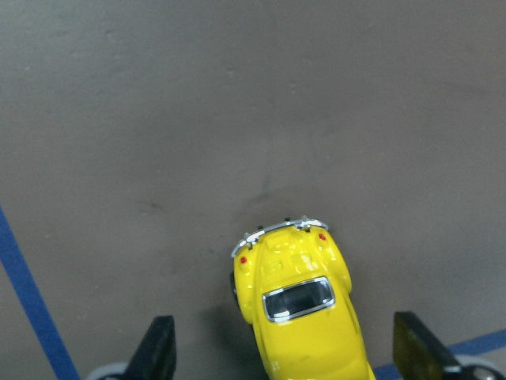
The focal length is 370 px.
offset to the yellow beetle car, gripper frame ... Right by 0.1 cm, up by 2.8 cm, back by 2.2 cm.
